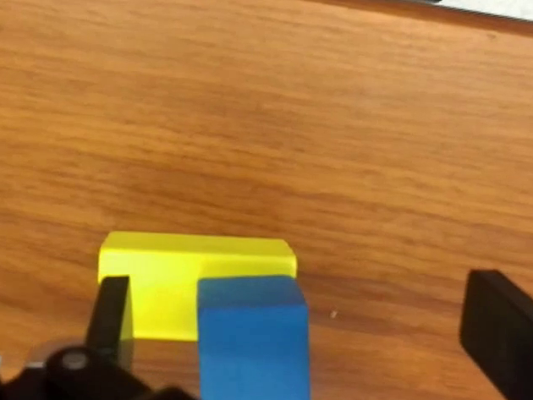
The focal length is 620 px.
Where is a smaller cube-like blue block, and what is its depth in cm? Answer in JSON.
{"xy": [253, 309], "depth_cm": 16.0}
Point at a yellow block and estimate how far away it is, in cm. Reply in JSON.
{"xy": [163, 259], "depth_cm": 18.9}
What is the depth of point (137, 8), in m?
0.20
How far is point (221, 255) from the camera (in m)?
0.19
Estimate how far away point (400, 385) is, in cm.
22.7
